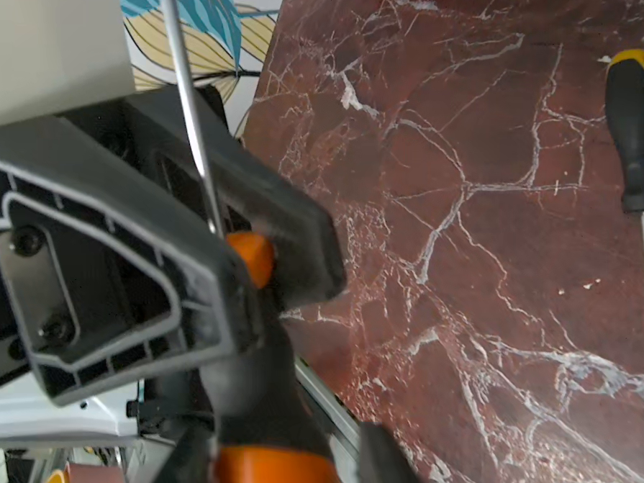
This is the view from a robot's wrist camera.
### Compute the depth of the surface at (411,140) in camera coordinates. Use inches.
16.8 in from the camera.

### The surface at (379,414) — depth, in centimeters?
It's 41.7 cm away.

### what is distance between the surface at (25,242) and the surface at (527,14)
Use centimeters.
I'd say 36.4 cm.

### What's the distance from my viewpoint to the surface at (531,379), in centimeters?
Depth: 32.4 cm.

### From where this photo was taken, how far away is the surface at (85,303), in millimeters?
About 112 mm.

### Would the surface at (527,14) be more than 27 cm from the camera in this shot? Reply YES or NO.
YES

